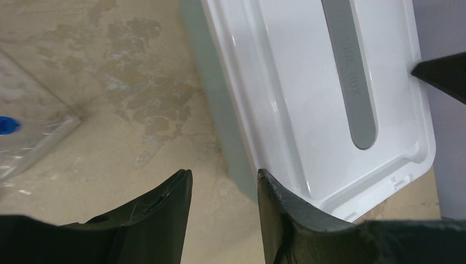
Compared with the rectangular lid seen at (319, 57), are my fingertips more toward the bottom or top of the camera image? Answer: bottom
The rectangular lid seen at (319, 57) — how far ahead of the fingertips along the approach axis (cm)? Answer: 8.4 centimeters
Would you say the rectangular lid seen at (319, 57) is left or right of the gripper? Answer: right
